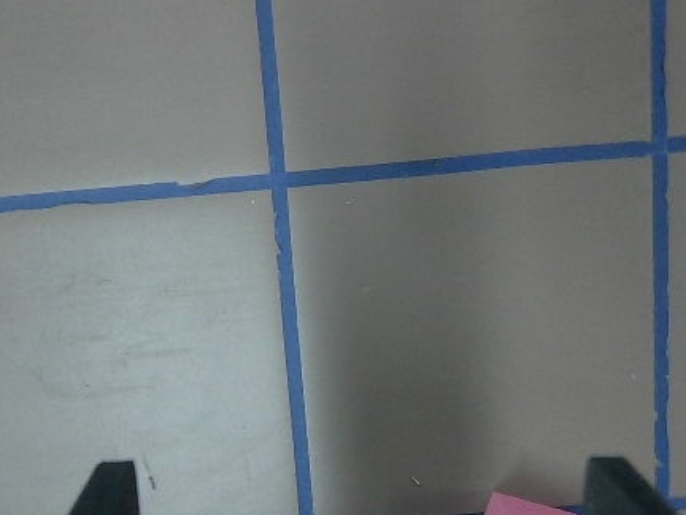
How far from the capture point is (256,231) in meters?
0.471

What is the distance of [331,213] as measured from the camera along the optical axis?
472 millimetres

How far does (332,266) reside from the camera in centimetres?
47.6

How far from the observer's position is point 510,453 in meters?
0.493

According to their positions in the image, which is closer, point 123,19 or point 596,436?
point 123,19

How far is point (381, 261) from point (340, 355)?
0.218 feet

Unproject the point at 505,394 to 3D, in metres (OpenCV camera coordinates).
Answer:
(0.106, 0.090, 0.489)

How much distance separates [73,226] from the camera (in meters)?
0.466

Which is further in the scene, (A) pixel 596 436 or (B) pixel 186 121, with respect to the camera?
(A) pixel 596 436

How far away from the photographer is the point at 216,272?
1.551 feet

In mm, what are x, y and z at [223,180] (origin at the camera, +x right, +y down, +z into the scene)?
(-76, -48, 467)

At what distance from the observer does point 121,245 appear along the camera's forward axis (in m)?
0.469

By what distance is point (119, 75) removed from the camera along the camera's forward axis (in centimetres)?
45.8

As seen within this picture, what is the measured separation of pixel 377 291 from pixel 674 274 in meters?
0.190

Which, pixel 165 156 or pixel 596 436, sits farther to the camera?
pixel 596 436

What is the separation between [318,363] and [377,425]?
5.7cm

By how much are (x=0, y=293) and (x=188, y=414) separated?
14.4 cm

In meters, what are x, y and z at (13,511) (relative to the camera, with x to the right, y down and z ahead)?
(-0.223, 0.171, 0.484)

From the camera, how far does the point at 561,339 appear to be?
486mm

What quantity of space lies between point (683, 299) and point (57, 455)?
0.421m

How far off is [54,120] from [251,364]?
19.8 cm
